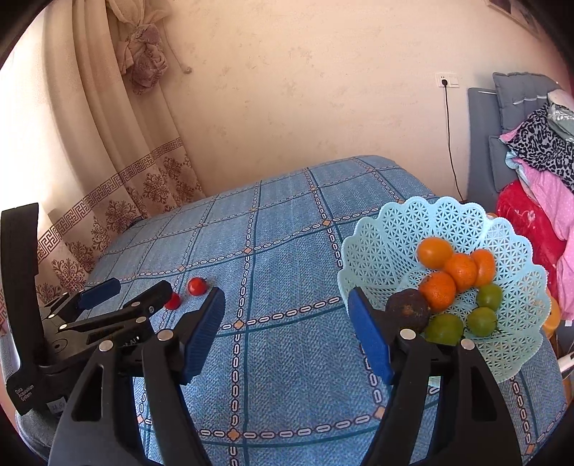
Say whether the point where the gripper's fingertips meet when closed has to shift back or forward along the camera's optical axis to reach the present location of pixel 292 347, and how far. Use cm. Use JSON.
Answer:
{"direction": "forward", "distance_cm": 6.5}

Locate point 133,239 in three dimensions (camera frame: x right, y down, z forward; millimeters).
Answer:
(-412, 11, 500)

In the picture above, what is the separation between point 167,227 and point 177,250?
0.421 feet

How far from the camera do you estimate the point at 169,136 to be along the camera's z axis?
0.955 meters

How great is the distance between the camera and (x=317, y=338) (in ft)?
0.635

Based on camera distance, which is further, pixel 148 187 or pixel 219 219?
pixel 148 187

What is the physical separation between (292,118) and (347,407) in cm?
111.8

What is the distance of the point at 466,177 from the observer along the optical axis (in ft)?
3.543

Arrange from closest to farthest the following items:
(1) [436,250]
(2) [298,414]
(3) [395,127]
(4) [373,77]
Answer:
(2) [298,414] → (1) [436,250] → (4) [373,77] → (3) [395,127]

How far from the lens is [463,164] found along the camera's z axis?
3.376ft

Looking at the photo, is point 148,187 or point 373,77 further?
point 373,77

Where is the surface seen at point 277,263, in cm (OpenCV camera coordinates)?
(-0.9, 3.8, 29.2)

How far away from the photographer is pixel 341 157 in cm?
109.8

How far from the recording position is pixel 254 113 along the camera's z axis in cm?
97.6

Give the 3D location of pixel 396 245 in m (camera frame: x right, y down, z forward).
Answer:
(0.125, 0.011, 0.224)

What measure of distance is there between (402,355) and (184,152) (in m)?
1.220

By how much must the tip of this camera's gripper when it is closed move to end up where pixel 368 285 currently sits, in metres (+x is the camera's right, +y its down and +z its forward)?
(0.077, 0.010, 0.062)

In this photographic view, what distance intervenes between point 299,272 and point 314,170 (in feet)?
1.036

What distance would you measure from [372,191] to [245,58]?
96.2 centimetres

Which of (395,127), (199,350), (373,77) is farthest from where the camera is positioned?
(395,127)

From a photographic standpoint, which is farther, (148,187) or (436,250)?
(148,187)

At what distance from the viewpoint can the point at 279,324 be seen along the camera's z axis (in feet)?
0.727

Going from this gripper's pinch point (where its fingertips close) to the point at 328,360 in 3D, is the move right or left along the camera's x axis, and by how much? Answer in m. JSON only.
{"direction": "right", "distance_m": 0.038}

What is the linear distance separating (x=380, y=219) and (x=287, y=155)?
3.176ft

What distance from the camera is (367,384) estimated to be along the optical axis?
0.463 ft

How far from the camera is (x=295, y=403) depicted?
0.147 m

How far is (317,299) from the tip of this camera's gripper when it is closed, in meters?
0.112
